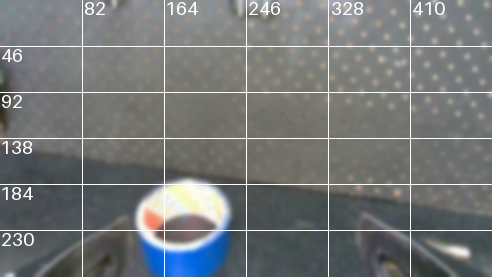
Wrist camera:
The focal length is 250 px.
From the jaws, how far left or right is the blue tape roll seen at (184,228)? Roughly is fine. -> left: 73mm
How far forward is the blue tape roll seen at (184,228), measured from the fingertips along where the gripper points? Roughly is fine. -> 133mm
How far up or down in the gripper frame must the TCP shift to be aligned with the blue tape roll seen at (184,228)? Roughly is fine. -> down: 152mm
